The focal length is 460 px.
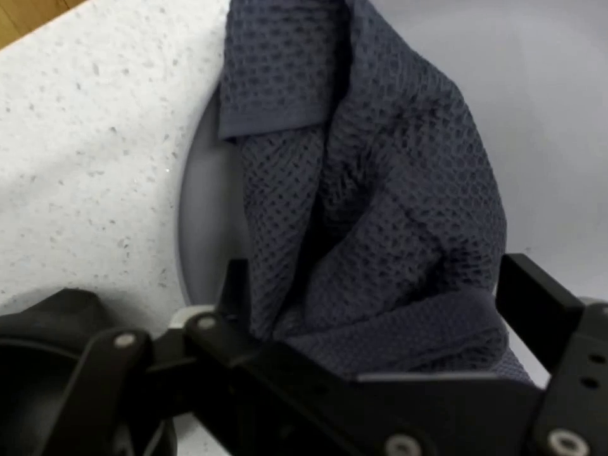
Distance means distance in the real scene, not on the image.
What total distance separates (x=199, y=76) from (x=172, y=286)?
0.341 ft

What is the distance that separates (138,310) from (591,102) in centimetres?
23.8

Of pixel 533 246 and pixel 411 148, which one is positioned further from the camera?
pixel 533 246

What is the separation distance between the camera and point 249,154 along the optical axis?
0.18 metres

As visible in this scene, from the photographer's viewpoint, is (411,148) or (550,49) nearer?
(411,148)

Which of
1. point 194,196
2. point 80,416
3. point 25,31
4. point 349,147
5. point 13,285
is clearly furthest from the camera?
point 25,31

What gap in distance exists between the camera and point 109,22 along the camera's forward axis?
0.18 m

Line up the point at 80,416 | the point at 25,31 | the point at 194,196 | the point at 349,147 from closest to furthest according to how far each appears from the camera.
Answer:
1. the point at 80,416
2. the point at 349,147
3. the point at 194,196
4. the point at 25,31

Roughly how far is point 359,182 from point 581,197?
0.402 feet

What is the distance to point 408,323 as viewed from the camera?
0.18 m

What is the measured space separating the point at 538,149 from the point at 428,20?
0.264ft

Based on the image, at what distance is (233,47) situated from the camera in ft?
0.53

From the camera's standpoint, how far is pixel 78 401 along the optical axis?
85 millimetres

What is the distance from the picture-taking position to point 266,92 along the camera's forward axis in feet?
0.54

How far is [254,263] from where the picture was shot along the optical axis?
0.19 meters

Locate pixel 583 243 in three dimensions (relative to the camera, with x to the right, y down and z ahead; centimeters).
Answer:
(14.2, 0.8, 24.1)

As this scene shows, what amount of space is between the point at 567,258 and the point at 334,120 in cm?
15.4

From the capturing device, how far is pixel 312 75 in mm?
168

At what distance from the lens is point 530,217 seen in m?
0.23

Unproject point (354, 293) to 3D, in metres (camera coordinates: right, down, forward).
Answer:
(0.020, 0.025, 0.180)

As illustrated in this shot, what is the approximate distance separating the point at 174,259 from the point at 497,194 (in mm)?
150

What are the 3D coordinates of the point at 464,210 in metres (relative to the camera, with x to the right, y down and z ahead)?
(0.061, -0.007, 0.177)
